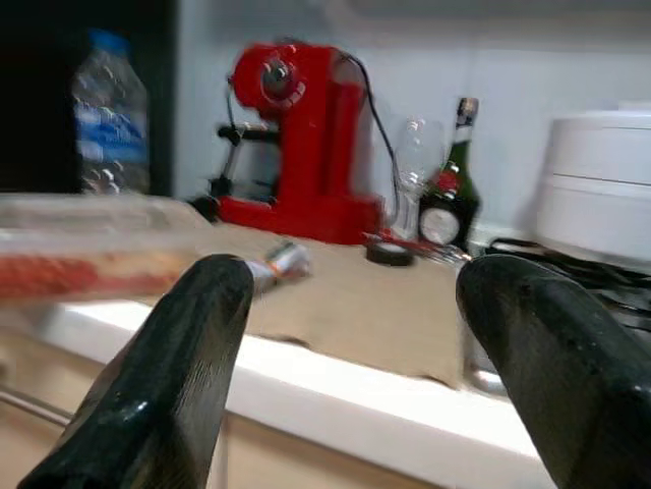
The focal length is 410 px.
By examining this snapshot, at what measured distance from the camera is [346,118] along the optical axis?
60.6 centimetres

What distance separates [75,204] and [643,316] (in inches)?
20.76

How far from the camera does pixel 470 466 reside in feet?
0.721

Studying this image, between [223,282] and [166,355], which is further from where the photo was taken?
[223,282]

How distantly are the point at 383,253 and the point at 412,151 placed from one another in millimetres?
194

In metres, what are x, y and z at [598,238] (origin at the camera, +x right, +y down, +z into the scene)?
(0.321, 0.000, 0.475)

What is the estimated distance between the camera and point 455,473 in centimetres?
22.3

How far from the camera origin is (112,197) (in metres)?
0.414

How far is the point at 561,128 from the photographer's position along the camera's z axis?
1.711 feet

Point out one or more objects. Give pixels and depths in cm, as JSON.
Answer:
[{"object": "dark green bottle", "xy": [449, 188], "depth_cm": 63.1}]

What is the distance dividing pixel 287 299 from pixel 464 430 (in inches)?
7.39

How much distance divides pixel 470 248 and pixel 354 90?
0.995 feet

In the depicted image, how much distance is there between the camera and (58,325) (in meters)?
0.304

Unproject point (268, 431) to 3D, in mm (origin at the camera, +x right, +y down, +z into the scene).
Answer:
(-36, 127, 273)

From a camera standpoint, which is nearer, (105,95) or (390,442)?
(390,442)

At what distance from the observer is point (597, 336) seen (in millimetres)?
62

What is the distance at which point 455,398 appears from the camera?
24.4 cm

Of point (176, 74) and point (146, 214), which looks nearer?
point (146, 214)
